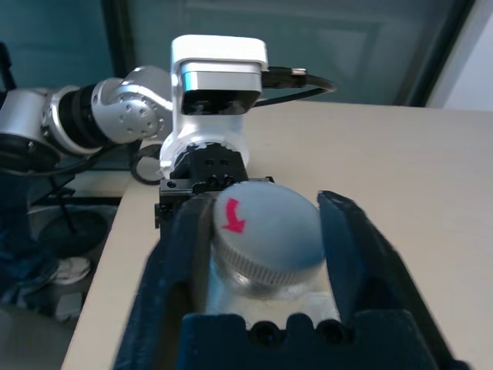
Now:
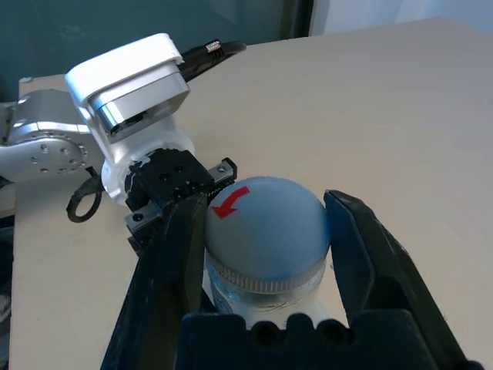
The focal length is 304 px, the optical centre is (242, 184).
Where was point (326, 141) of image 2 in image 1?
[407, 211]
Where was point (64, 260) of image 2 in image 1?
[133, 238]
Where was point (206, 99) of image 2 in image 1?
[298, 142]
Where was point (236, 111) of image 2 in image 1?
[322, 158]
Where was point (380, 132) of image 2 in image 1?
[474, 220]
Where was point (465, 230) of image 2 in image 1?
out of view
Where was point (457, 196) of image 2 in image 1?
out of view
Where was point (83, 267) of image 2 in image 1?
[146, 248]
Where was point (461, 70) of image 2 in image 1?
out of view
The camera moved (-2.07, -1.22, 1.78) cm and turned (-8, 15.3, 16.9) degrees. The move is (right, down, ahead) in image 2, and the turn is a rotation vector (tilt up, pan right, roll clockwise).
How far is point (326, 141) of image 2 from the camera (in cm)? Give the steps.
Same point in image 1: (407, 211)
Lens distortion: small
Corrected for the turn = (407, 211) rotated by (8, -15.3, -16.9) degrees = (310, 135)
Disparity in x = 310 - 326 = -16 px
Pixels from centre = 310 - 242 = 68 px
Depth = (focal length * move right - pixels from centre * move ahead) / disparity = (304 * (-2.07) - 68 * 1.78) / (-16) = (-629.28 - 121.04) / (-16) = -750.32 / (-16) = 46.9 cm
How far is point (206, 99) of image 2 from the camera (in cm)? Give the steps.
Same point in image 1: (298, 142)
Lens distortion: small
Corrected for the turn = (298, 142) rotated by (8, -15.3, -16.9) degrees = (196, 96)
Disparity in x = 196 - 206 = -10 px
Pixels from centre = 196 - 242 = -46 px
Depth = (focal length * move right - pixels from centre * move ahead) / disparity = (304 * (-2.07) - (-46) * 1.78) / (-10) = (-629.28 - (-81.88)) / (-10) = -547.4 / (-10) = 54.7 cm
